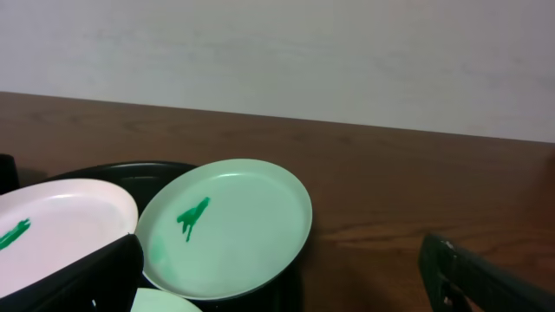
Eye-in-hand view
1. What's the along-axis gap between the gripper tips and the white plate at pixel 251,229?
17.0 cm or so.
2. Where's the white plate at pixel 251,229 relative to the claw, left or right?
My answer: left.
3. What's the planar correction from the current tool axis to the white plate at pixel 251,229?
Move 2.6 cm to the left and 12.7 cm down.
